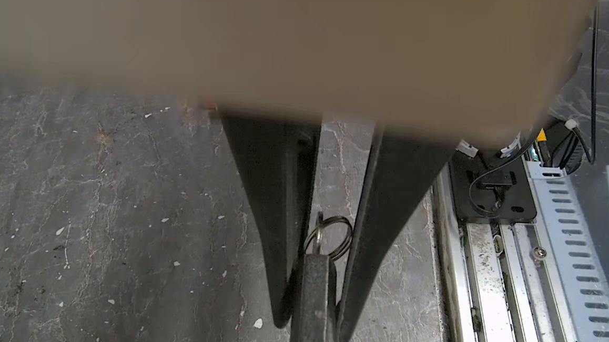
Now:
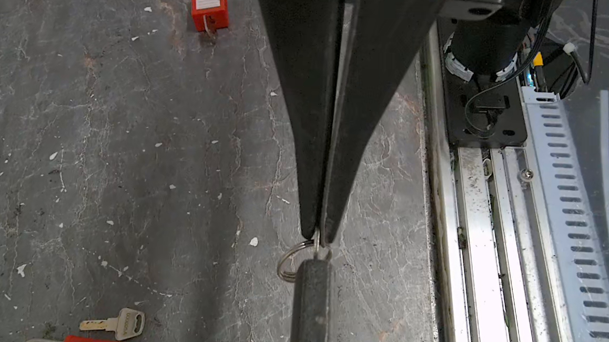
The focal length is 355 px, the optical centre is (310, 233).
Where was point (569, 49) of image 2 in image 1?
[571, 125]
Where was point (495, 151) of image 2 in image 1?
[504, 227]
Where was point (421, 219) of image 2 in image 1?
[432, 299]
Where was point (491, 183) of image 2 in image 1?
[503, 260]
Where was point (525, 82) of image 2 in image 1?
[529, 157]
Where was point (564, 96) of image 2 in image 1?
[571, 171]
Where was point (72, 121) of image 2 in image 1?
[81, 196]
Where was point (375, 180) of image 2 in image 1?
[383, 258]
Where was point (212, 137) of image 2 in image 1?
[218, 213]
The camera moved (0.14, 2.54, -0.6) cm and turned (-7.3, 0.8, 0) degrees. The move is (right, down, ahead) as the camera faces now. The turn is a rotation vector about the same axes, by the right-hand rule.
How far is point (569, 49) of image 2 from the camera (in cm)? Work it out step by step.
In image 1: (571, 125)
Lens distortion: small, but non-square pixels can throw off triangulation
Estimated depth ≈ 37.1 cm
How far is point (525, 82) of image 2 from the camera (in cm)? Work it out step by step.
In image 1: (529, 157)
Lens distortion: small, but non-square pixels can throw off triangulation
Estimated depth ≈ 36.5 cm
